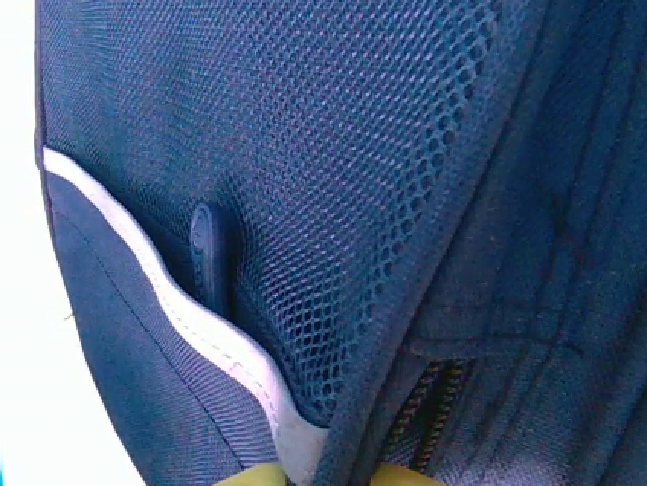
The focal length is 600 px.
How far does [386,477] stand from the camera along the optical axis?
0.08 m

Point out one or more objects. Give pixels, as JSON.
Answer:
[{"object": "backpack", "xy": [437, 130]}]

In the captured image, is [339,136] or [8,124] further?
[8,124]

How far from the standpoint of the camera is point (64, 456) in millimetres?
480

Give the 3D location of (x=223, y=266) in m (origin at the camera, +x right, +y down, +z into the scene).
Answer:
(-0.019, 0.005, 0.113)

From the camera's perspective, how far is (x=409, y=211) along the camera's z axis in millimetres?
81

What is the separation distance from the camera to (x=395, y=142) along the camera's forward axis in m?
0.08

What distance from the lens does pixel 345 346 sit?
87mm

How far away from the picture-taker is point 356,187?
0.09 meters

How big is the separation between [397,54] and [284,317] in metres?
0.04

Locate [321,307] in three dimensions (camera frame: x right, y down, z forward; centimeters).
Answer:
(0.0, 1.0, 9.4)

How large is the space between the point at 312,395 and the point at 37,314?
0.46m

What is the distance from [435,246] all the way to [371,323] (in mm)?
14

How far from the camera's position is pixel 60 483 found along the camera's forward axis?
1.610ft

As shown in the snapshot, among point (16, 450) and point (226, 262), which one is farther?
point (16, 450)

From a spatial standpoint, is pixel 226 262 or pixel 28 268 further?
pixel 28 268

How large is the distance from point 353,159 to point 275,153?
0.02m

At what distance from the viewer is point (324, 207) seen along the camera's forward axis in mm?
94
